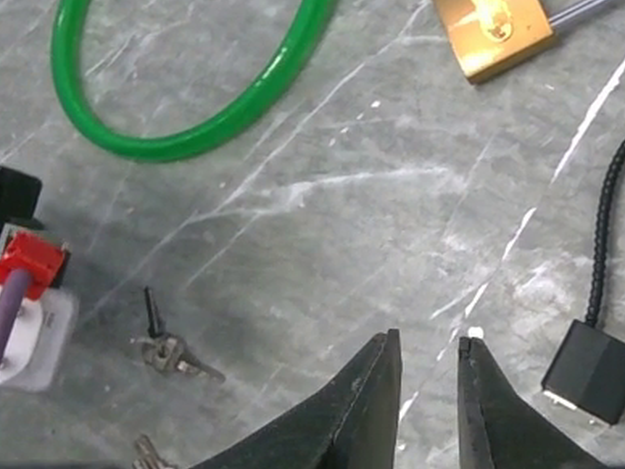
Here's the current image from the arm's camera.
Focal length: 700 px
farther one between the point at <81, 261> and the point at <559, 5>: the point at <81, 261>
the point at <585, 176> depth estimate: 29.4 cm
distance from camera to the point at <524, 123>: 31.4 cm
